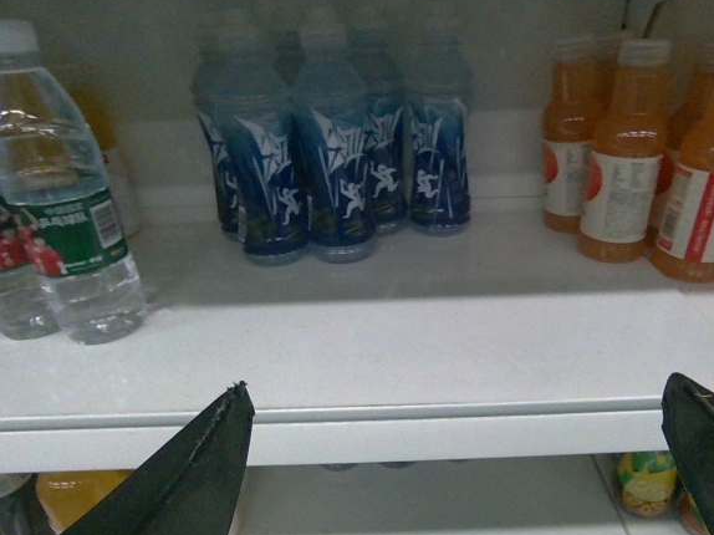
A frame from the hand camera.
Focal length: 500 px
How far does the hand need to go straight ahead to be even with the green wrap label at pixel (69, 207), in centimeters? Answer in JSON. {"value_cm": 24.6}
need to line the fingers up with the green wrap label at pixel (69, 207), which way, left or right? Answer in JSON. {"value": "left"}
